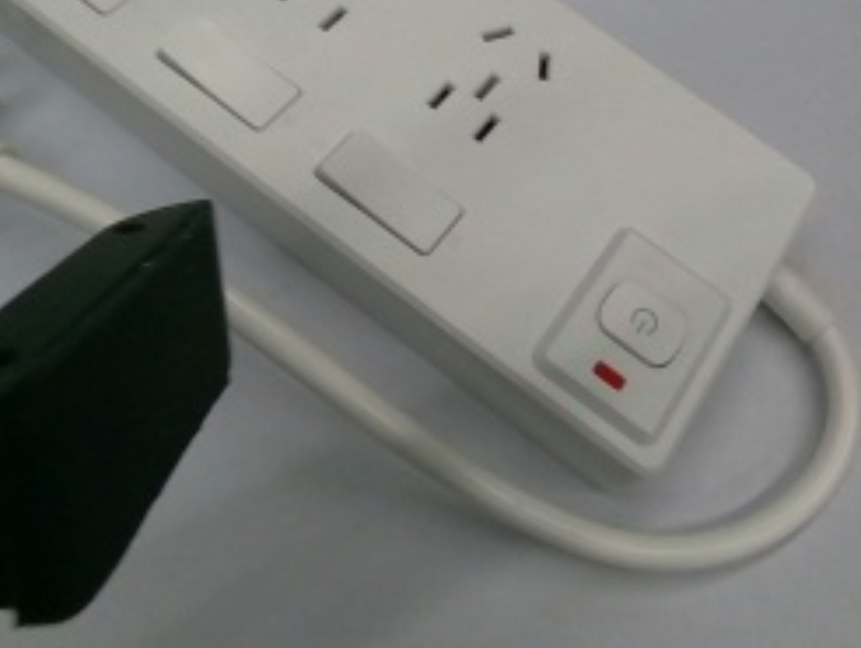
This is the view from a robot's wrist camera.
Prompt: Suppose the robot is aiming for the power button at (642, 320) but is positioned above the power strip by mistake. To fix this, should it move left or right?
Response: Right

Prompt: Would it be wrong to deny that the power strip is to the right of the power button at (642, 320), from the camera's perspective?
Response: No

